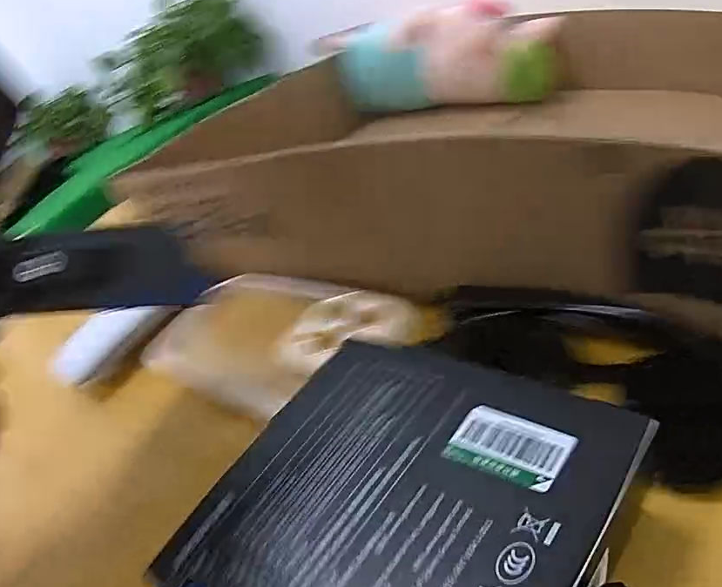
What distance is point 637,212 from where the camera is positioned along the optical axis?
149 mm

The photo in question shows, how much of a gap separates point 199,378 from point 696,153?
23.7cm

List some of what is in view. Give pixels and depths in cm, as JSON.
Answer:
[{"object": "black box", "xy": [415, 552], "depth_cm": 10.5}]

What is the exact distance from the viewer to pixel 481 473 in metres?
0.116

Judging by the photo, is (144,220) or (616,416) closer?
(616,416)

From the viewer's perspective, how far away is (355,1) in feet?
3.658

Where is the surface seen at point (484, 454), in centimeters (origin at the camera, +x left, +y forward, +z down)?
(-2.9, 12.0, 3.7)

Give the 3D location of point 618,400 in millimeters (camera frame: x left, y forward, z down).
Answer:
(-87, 164, 33)

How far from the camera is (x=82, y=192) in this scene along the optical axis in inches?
42.80

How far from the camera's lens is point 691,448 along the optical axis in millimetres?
137

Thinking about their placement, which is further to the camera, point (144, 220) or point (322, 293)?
point (144, 220)

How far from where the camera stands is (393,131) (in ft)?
1.536

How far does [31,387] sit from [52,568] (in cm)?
20.7

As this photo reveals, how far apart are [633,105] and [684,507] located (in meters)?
0.357

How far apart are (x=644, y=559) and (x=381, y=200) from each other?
0.161 metres

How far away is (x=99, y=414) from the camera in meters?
0.282

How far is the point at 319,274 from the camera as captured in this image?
11.08 inches

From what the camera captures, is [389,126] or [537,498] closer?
[537,498]
